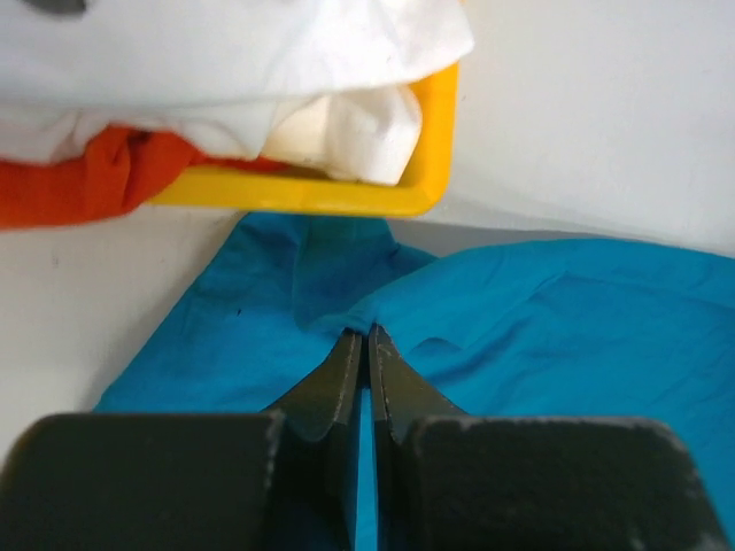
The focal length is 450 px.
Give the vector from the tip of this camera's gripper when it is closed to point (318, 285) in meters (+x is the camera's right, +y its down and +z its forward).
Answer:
(-0.019, -0.016, 0.069)

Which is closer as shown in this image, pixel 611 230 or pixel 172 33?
pixel 172 33

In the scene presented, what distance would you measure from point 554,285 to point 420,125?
0.528ft

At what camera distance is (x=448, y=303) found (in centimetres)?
23.6

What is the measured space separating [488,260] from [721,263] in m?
0.205

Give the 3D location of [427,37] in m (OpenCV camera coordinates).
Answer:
(0.024, -0.089, 0.160)

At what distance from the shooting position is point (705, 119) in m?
0.315

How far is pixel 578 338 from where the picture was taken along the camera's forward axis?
29.9 centimetres

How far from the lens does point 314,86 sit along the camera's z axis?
143 mm

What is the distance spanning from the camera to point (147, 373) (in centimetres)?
20.9

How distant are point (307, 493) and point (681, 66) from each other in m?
0.377

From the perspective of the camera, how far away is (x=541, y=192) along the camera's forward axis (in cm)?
27.8

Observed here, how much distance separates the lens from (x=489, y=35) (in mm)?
245

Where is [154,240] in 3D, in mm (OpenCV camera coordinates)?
(-96, -20, 207)

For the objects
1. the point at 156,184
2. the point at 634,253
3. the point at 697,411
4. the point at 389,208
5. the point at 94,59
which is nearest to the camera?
the point at 94,59

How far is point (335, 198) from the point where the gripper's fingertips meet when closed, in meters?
0.052

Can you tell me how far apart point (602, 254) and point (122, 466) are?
0.308 m

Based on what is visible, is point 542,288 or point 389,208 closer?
point 389,208

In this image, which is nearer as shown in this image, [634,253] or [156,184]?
[156,184]

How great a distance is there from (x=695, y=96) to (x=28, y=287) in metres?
0.419

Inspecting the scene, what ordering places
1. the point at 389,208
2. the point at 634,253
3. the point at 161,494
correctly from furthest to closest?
the point at 634,253
the point at 389,208
the point at 161,494

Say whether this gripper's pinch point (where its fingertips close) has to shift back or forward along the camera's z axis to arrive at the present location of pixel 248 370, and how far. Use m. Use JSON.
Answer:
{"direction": "forward", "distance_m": 0.070}

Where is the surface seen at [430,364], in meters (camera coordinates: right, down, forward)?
(0.040, 0.048, 0.261)

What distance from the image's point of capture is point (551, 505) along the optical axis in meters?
0.029

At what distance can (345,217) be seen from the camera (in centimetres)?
22.2

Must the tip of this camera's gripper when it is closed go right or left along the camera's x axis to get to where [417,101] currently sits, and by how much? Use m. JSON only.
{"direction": "right", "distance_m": 0.024}

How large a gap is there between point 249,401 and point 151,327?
5.9cm
